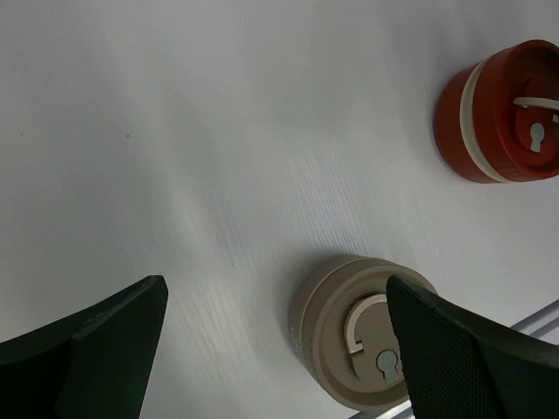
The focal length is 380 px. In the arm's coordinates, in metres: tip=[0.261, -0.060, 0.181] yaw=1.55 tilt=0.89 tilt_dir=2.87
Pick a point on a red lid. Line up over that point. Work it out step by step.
Red lid: at (535, 69)
Going straight down, the gripper lands at: (216, 256)
Error right in the image ≈ 0.262 m
Error up in the image ≈ 0.154 m
Image right, in the arm's axes = (cos(yaw), sin(yaw)) = (cos(1.55), sin(1.55)) = (0.021, 1.000)
Image up, in the arm's axes = (-sin(yaw), cos(yaw)) = (-1.000, 0.021)
Move = error right · image right + error up · image up = 0.262 · (0.021, 1.000) + 0.154 · (-1.000, 0.021) = (-0.148, 0.265) m
New position = tip + move = (0.261, -0.060) + (-0.148, 0.265) = (0.113, 0.205) m
Distance to move = √((-0.148)² + 0.265²) = 0.304 m
Lined up to begin with (within 0.02 m)? 0.304 ≥ 0.02, so no
